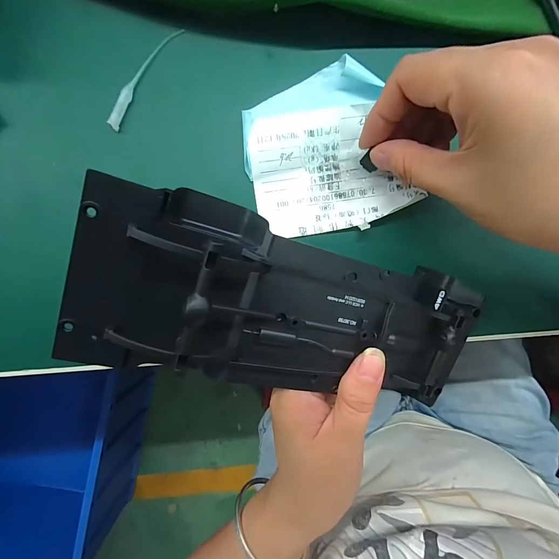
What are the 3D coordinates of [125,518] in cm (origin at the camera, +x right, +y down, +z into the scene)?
(-51.7, 80.1, 101.1)

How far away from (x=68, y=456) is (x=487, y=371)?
4.686 ft

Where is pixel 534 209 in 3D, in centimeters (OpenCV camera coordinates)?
(9.2, -2.5, 10.9)

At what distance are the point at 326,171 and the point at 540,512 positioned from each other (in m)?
0.32

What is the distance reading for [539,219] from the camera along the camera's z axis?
0.358ft

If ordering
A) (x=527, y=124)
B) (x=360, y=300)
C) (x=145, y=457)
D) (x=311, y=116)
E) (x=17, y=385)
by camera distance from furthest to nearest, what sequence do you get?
(x=145, y=457), (x=17, y=385), (x=311, y=116), (x=360, y=300), (x=527, y=124)

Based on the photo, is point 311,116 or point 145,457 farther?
point 145,457

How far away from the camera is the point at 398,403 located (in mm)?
346

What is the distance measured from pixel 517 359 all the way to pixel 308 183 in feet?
0.97

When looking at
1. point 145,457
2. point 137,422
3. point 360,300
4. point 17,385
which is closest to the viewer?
point 360,300

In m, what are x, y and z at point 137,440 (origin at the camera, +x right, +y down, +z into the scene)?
(-0.404, 0.458, 0.860)

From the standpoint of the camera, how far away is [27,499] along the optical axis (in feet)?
3.42

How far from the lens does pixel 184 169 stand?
182 mm

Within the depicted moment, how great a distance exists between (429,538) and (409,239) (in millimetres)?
184

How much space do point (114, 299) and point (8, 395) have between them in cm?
118.2

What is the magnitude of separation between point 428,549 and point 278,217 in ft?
0.72

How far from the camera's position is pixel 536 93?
0.10 metres

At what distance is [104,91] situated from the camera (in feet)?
0.58

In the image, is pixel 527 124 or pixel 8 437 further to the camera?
pixel 8 437

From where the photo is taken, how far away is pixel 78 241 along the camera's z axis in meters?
0.10

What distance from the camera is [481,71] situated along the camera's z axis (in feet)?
0.33

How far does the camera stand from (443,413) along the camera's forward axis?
0.33 metres
